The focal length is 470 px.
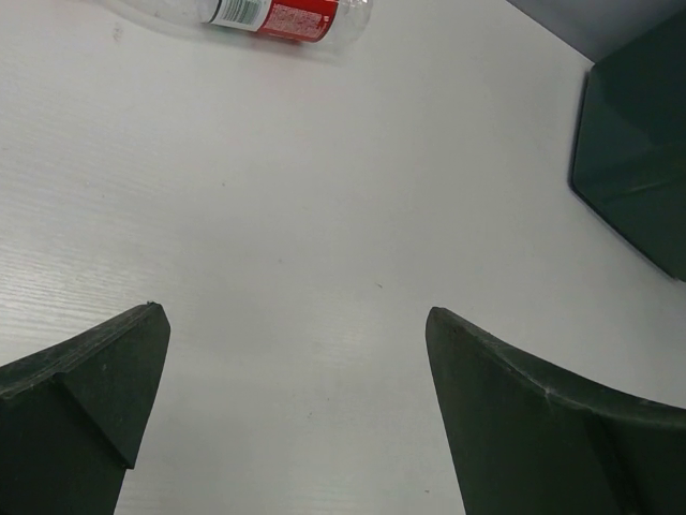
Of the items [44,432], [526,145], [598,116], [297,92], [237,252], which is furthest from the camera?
[598,116]

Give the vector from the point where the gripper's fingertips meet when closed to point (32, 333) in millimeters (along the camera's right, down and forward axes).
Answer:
(-162, 25, 104)

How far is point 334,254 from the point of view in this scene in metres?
0.375

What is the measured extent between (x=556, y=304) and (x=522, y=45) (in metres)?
0.317

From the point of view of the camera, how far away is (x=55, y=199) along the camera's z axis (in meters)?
0.272

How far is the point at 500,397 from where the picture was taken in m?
0.092

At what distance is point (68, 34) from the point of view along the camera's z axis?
0.294m

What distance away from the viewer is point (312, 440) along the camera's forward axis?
333 mm

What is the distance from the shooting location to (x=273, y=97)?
373 mm

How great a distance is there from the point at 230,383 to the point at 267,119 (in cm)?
20.3

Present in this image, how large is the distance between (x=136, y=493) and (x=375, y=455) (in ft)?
0.575

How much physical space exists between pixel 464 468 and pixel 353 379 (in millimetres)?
252

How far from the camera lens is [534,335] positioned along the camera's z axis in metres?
0.486

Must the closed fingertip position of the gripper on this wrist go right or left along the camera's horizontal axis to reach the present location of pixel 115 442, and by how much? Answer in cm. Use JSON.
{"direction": "left", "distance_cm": 3.9}

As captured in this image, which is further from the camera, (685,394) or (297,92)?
(685,394)

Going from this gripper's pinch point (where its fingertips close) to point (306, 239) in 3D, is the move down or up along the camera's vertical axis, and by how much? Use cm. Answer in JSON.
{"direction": "up", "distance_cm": 3.2}

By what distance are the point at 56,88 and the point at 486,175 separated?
394 mm

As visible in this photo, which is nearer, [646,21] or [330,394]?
[330,394]

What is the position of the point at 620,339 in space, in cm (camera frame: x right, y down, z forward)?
(32.6, 9.7, 56.9)

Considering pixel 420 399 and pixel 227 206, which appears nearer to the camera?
pixel 227 206

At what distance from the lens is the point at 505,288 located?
478 millimetres

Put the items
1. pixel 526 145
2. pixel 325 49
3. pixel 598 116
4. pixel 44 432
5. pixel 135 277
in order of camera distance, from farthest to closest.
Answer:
pixel 598 116 → pixel 526 145 → pixel 325 49 → pixel 135 277 → pixel 44 432

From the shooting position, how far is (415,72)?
47.0 centimetres

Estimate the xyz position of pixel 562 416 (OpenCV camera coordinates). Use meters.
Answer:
(0.032, 0.023, 0.070)

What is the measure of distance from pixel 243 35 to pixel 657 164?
1.406ft

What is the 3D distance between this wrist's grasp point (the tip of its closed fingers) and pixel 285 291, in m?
0.199

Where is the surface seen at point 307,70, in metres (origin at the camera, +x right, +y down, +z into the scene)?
(-0.031, -0.160, 0.397)
